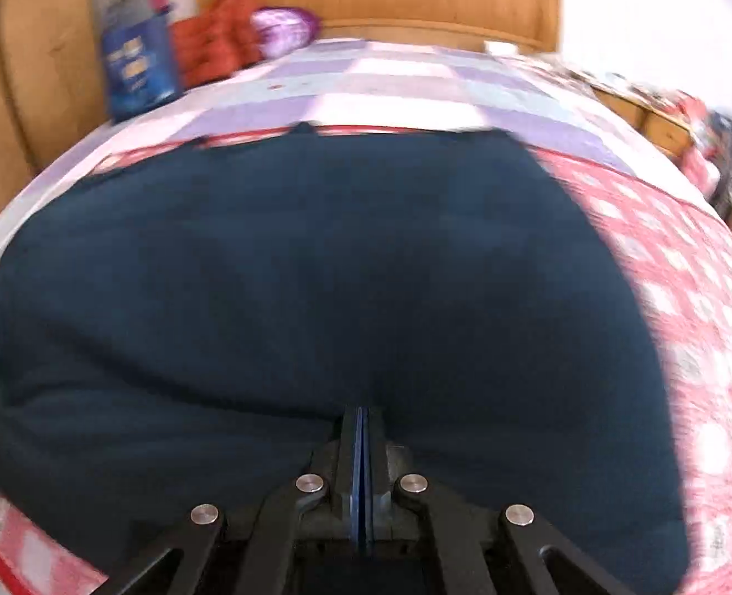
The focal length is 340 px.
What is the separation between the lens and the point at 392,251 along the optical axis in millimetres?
157

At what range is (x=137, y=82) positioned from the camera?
2.304 feet

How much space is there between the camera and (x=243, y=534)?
0.188 ft

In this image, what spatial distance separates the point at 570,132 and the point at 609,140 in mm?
141

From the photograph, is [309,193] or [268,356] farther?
[309,193]

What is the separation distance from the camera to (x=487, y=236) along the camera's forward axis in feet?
0.53

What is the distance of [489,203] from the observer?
0.591 feet

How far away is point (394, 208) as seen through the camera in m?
0.18

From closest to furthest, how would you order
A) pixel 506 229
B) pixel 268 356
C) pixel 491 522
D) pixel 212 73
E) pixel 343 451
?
pixel 491 522 → pixel 343 451 → pixel 268 356 → pixel 506 229 → pixel 212 73

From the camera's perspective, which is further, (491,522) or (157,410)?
(157,410)

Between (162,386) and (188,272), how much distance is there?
0.189ft

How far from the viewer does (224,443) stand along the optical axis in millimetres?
114

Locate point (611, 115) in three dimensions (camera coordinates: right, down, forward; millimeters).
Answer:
(781, -610, 774)

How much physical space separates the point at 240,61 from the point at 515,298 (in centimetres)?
132.2

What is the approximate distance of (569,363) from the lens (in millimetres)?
119

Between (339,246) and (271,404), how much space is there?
0.08 m

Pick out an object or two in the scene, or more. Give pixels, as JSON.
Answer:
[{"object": "blue bag", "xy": [137, 66]}]

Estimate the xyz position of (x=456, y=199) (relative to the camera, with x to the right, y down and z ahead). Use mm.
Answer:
(50, -55, 182)
